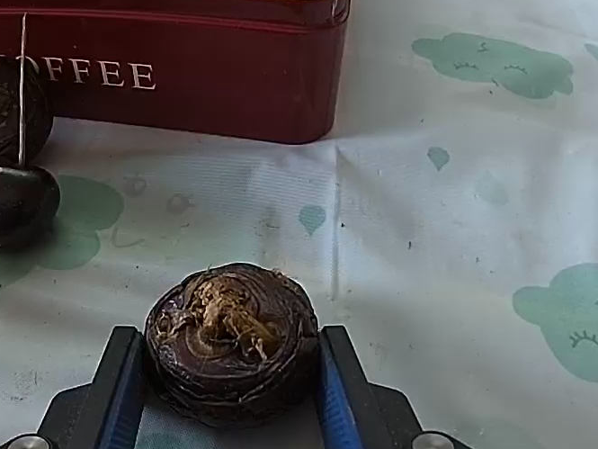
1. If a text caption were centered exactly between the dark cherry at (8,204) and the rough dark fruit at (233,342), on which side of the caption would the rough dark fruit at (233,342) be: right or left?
right
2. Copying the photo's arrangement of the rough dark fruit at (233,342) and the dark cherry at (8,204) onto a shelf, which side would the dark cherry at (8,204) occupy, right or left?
left
